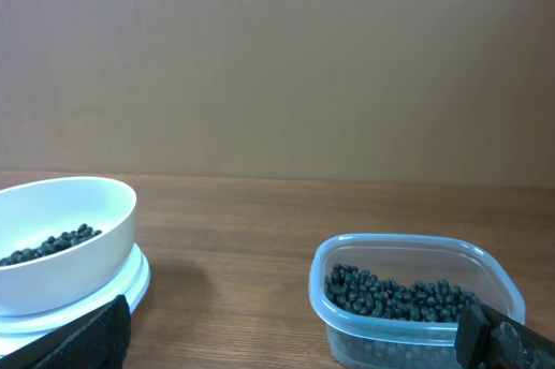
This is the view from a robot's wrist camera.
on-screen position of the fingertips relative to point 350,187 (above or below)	below
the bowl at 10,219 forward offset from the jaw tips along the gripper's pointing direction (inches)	9.3
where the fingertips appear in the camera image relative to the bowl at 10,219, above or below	below
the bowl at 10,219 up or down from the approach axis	down
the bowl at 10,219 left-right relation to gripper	left
